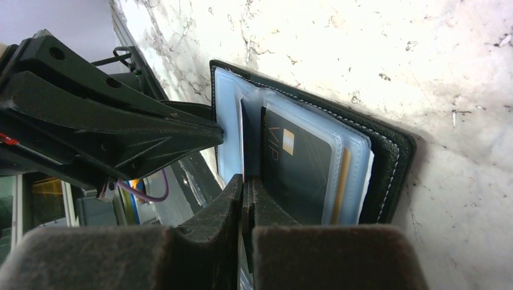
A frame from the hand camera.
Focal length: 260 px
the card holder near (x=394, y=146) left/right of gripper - right
